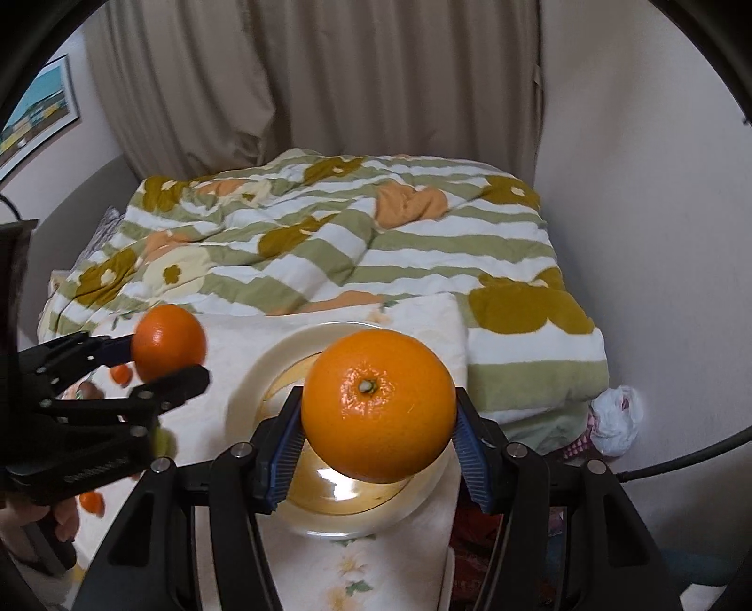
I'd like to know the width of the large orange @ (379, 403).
About 5.2 centimeters, judging by the image.
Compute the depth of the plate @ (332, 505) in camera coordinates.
Estimated at 20.2 centimeters.
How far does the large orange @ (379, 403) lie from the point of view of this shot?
Estimated at 8.4 centimeters.
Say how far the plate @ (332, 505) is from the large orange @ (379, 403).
Best guess: 17.9 centimeters.
